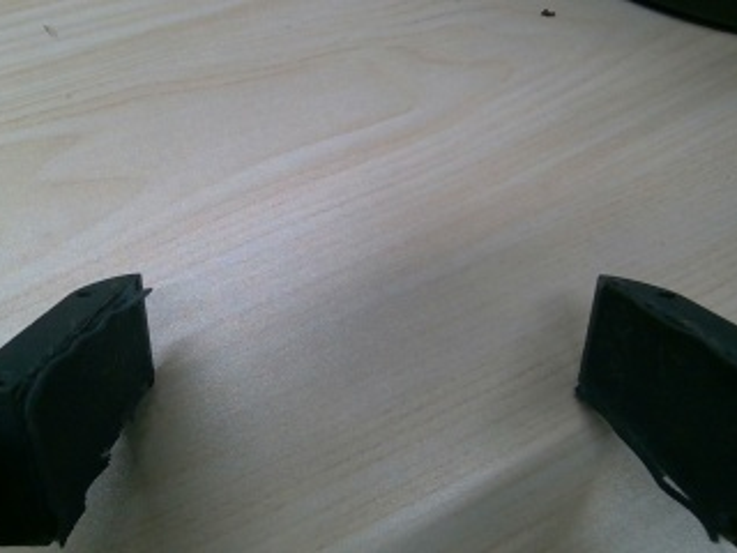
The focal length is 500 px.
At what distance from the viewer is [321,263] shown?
0.113 meters

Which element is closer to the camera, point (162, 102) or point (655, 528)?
point (655, 528)

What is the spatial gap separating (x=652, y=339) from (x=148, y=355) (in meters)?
0.084

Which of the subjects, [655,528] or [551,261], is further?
[551,261]

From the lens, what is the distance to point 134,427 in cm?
9.4

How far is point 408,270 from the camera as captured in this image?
0.114 metres

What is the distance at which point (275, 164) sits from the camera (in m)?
0.124

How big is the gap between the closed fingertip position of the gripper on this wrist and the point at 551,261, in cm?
4.3

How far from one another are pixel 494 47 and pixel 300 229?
0.272 feet

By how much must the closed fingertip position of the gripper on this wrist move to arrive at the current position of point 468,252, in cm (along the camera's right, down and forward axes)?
(2.3, -1.3, 0.3)

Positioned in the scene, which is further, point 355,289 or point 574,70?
point 574,70

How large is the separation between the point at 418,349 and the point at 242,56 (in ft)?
0.320

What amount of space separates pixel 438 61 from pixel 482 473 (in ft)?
0.361

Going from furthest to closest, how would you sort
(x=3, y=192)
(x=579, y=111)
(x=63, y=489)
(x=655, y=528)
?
(x=579, y=111), (x=3, y=192), (x=655, y=528), (x=63, y=489)

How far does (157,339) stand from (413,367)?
5.4 cm

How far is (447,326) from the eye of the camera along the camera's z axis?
0.109 meters

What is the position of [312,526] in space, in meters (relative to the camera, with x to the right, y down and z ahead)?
(-0.010, 0.045, 0.089)

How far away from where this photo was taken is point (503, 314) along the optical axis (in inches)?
4.36

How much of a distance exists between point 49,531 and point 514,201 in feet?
0.366

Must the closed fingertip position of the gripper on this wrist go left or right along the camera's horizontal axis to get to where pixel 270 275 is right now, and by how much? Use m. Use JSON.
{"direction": "left", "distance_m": 0.021}

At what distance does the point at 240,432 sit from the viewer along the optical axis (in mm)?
95

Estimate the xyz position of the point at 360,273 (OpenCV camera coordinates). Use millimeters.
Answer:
(-2, -1, 113)

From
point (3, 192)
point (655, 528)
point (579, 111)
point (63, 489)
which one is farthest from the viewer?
point (579, 111)

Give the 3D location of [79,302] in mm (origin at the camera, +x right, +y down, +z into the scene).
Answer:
(-46, 4, 75)

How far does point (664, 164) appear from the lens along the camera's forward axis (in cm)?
13.3

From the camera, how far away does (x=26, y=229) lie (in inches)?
4.36

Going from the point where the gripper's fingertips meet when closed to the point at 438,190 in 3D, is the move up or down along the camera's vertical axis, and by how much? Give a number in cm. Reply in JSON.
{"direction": "up", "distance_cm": 2.9}
